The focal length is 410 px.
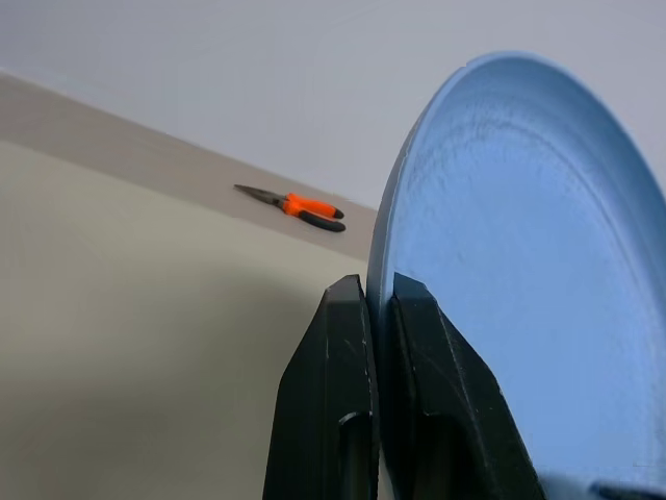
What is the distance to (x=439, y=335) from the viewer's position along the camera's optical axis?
7.1 cm

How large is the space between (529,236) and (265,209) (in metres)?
0.427

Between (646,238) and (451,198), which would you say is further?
(646,238)

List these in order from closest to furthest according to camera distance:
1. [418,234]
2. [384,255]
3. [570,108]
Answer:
[384,255] → [418,234] → [570,108]

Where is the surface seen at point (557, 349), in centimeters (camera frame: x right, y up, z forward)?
(8.6, -3.8, 15.6)

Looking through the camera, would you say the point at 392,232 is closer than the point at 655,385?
Yes

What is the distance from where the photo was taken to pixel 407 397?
6.5 cm

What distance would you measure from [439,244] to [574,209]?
3.84 inches

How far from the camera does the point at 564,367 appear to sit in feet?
0.516

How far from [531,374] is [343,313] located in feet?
0.328

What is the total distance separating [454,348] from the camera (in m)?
0.069

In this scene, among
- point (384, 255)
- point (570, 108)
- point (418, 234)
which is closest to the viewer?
point (384, 255)

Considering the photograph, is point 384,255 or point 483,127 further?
point 483,127

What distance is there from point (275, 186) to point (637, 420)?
535 millimetres

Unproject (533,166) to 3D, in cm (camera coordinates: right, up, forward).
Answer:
(8.4, 3.6, 17.1)

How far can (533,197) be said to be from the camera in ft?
0.554

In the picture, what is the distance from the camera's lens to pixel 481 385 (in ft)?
0.211

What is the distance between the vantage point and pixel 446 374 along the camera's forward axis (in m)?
0.065

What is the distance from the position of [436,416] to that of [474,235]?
9.1 centimetres

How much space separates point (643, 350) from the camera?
193 mm

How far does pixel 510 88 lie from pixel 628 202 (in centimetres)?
9.6

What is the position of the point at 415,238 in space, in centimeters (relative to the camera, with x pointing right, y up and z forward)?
(2.4, 0.4, 12.1)

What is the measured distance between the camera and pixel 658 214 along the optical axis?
0.652 feet
